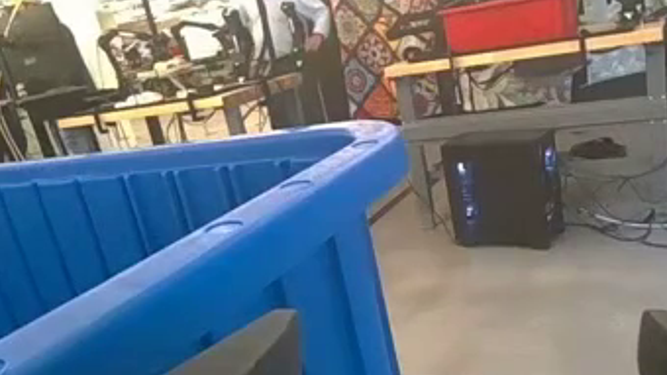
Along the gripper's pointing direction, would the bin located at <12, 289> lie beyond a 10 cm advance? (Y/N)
Y

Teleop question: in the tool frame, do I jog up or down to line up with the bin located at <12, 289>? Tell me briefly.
The gripper should go down.

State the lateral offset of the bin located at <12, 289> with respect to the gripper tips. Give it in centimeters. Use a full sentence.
Centering the tool tip on the bin located at <12, 289> calls for a sideways translation of 24.0 cm to the left.

